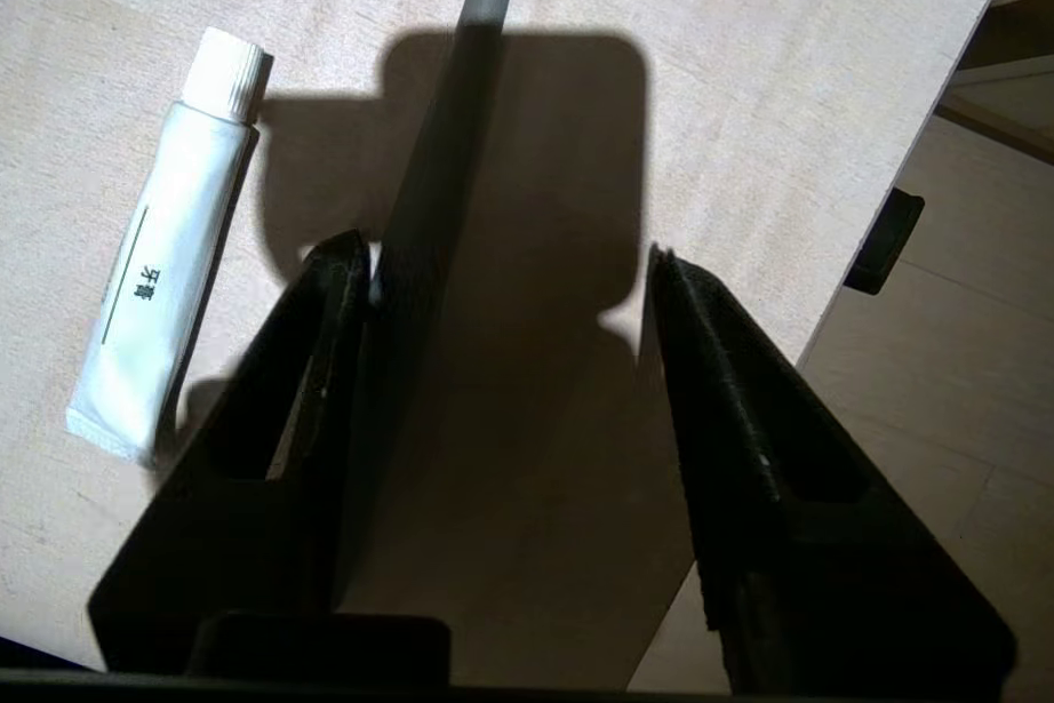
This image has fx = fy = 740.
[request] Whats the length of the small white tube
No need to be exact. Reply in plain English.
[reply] Probably 73 millimetres.
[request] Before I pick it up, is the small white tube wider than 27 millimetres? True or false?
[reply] false
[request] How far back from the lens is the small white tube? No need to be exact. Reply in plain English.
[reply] Estimated at 116 millimetres.
